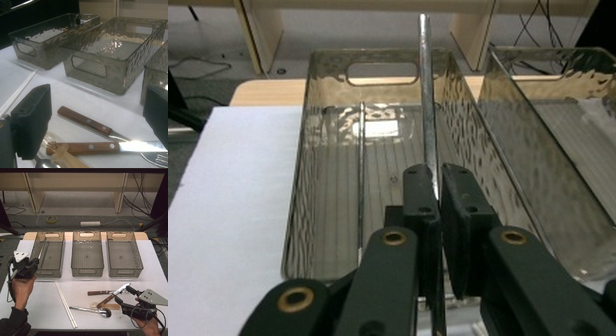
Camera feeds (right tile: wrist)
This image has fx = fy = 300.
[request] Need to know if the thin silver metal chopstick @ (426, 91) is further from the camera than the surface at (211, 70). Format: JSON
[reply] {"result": false}
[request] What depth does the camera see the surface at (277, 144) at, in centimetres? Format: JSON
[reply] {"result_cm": 34.0}
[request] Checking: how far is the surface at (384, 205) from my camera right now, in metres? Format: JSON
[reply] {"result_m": 0.285}
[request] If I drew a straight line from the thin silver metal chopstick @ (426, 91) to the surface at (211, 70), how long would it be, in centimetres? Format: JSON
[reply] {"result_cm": 188.8}
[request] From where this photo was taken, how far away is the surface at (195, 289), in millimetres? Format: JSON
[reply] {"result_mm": 231}
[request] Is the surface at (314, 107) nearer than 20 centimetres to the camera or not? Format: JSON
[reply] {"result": false}
